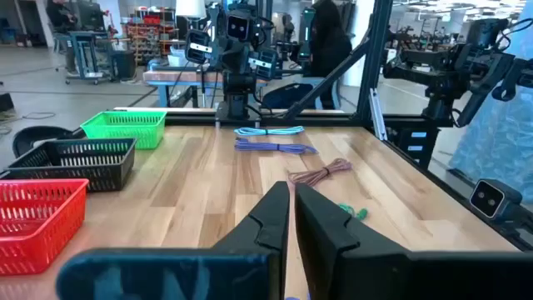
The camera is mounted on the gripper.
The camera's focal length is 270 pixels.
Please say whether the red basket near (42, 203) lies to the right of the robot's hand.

No.

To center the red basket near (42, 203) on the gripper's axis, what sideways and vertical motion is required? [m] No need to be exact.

Left: 0.30 meters and down: 0.12 meters.

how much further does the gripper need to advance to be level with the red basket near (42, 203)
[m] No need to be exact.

0.20 meters.

